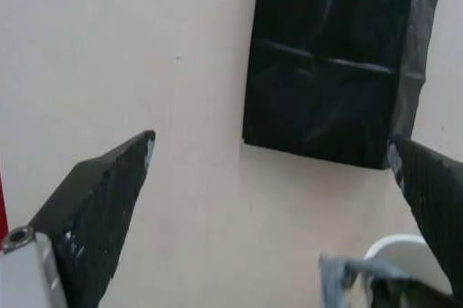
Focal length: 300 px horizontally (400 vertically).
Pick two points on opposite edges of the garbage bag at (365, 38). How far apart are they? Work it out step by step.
Actual span ≈ 28.3 cm
Opposite edges: (253, 25), (427, 46)
Apparent span = √((427 − 253)² + (46 − 25)²) = 175 px
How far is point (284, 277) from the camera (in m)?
0.628
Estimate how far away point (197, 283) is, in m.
0.603
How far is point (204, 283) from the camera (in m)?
0.606
